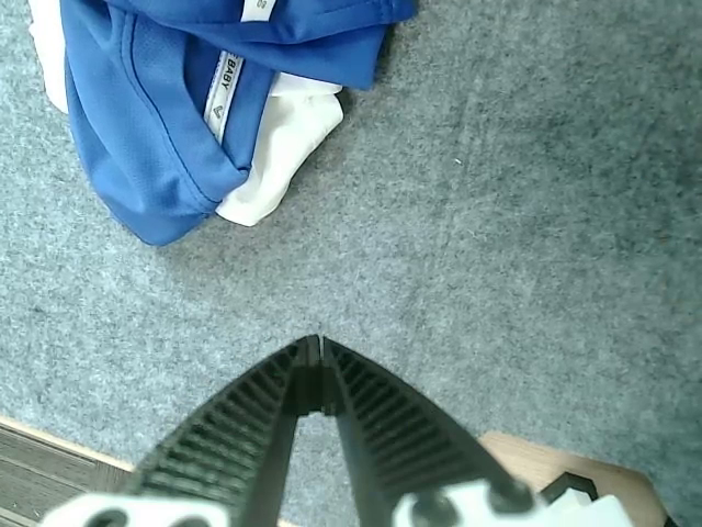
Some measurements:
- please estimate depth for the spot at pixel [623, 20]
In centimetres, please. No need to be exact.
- 22 centimetres.
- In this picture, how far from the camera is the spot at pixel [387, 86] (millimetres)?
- 243 millimetres.
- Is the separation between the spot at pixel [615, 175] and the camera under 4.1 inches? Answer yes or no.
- No.
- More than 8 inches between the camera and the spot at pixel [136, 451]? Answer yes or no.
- Yes.
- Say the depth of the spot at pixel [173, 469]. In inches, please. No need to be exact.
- 3 inches.
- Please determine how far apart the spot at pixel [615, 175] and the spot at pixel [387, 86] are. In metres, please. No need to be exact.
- 0.11 metres.
